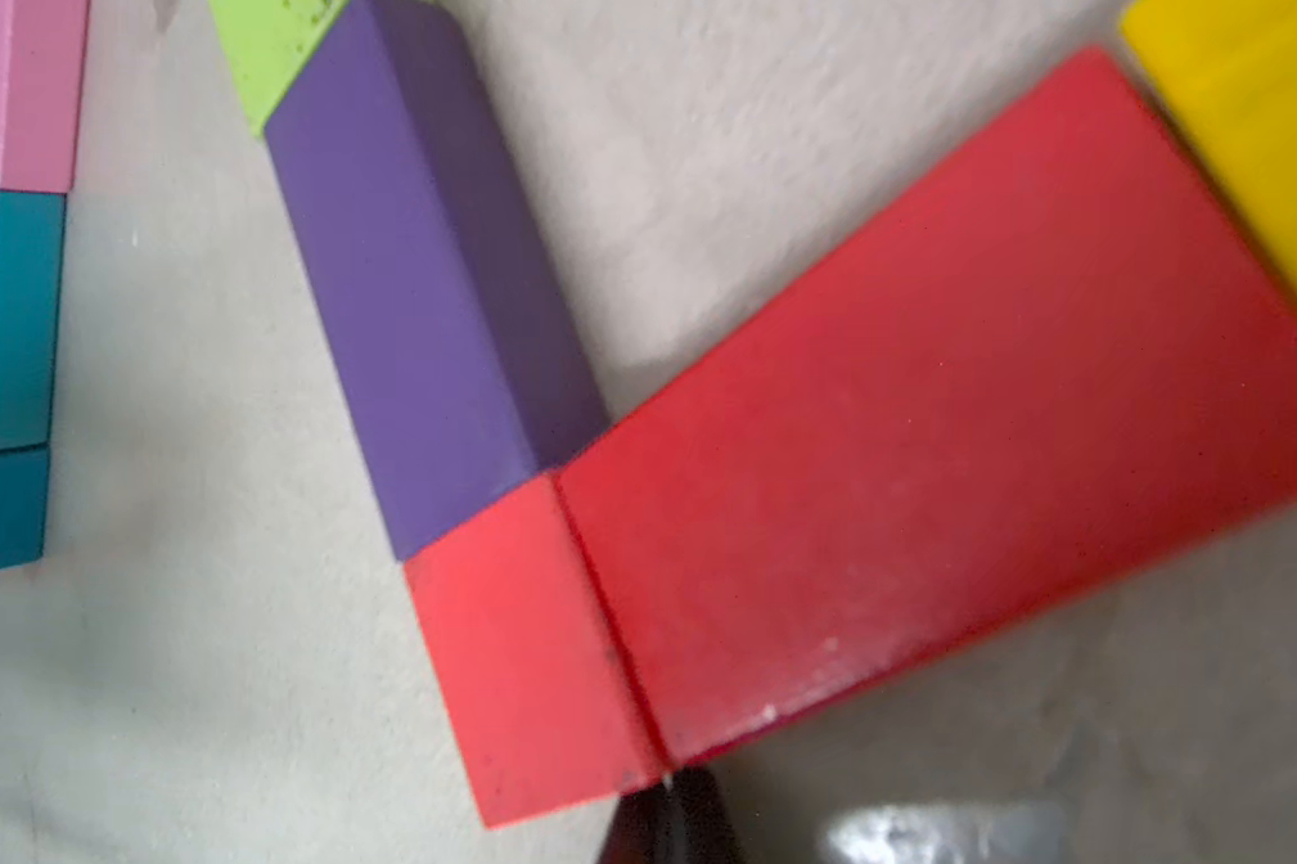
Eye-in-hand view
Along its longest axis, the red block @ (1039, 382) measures 6.1 cm.
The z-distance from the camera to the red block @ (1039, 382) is 6.2 cm.
